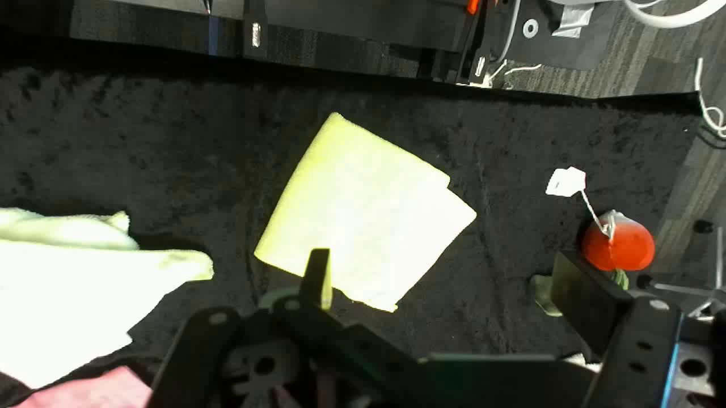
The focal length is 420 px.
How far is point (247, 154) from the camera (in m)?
0.388
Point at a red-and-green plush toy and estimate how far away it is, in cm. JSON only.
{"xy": [618, 247], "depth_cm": 54.0}
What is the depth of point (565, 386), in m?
0.087
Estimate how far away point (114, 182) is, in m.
0.365
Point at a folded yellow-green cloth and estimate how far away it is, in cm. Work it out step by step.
Position in the image: (363, 209)
Endpoints: (334, 287), (407, 152)
Span in the image = sqrt((407 - 334)**2 + (287 - 152)**2) = 153 px
True span ~ 16.7 cm
Distance from the camera = focal length * true span / span in the image = 420 * 16.7 / 153 = 45.8 cm
